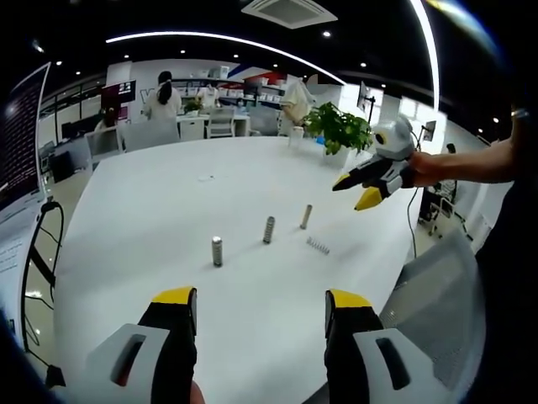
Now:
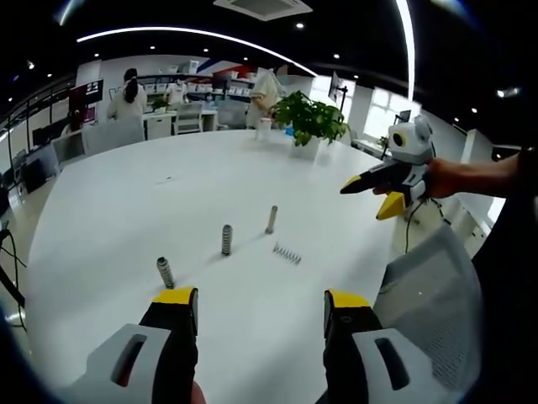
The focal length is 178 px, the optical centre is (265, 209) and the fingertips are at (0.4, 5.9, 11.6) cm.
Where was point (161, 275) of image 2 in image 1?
[213, 253]
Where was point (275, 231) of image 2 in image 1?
[307, 227]
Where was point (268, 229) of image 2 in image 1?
[302, 225]
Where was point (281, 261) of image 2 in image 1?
[312, 253]
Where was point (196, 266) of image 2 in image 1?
[240, 250]
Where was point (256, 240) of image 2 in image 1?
[292, 233]
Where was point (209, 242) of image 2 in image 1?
[252, 232]
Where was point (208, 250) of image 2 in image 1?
[251, 237]
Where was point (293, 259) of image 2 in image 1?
[323, 251]
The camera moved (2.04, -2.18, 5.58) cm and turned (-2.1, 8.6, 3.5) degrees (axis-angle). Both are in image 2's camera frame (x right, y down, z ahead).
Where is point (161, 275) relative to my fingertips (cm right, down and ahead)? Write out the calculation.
In image 1: (213, 253)
Lens distortion: too large to triangulate
Estimated depth ≈ 19.1 cm
Right of the camera ≈ -13.4 cm
Down from the camera ≈ 8.5 cm
Offset = (right, down, depth) − fingertips = (-13.4, 8.5, 19.1) − (0.4, 5.9, 11.6) = (-13.8, 2.6, 7.5) cm
Would closing now pinch that exact spot? no
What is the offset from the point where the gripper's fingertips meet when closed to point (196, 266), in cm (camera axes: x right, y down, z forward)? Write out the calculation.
In image 1: (240, 250)
Lens distortion: too large to triangulate
Estimated depth ≈ 25.4 cm
Right of the camera ≈ -10.8 cm
Down from the camera ≈ 8.9 cm
Offset = (right, down, depth) − fingertips = (-10.8, 8.9, 25.4) − (0.4, 5.9, 11.6) = (-11.2, 3.0, 13.8) cm
Would closing now pinch that exact spot? no
